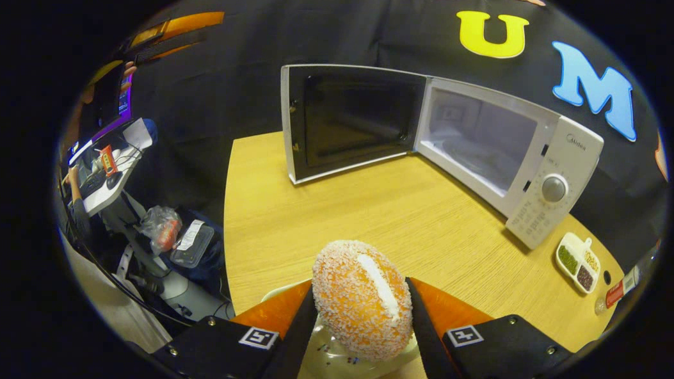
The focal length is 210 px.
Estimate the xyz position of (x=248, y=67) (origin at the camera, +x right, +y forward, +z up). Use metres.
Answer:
(-0.476, 0.799, 0.706)

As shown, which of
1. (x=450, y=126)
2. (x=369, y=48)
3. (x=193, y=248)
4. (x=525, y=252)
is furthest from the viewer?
(x=369, y=48)

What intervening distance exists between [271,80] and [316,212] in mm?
974

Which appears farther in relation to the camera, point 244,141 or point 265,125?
point 265,125

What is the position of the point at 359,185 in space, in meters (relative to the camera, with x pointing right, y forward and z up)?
(0.041, 0.376, 0.009)

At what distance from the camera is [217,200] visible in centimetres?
109.2

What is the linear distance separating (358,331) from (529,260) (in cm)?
32.4

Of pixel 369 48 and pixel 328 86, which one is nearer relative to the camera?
pixel 328 86

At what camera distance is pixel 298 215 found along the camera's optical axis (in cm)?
31.0

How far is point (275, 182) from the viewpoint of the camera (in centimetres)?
38.8

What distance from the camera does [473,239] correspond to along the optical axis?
0.839 ft

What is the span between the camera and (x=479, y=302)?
166 mm

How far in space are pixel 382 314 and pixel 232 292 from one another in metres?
0.198

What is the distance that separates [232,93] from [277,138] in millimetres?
588

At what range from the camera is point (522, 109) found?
7.78 inches

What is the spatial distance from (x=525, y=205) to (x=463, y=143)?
246 millimetres

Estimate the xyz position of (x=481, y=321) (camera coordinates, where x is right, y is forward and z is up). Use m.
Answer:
(0.068, 0.060, -0.072)

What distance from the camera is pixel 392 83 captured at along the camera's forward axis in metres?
0.352

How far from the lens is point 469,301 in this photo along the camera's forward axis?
0.558ft

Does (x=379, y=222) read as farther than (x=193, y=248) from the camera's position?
No

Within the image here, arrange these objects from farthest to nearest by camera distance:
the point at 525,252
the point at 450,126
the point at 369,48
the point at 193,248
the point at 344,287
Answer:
the point at 369,48
the point at 193,248
the point at 450,126
the point at 525,252
the point at 344,287

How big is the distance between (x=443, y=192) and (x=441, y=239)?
13.8 centimetres

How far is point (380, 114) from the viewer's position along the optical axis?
38.5 centimetres
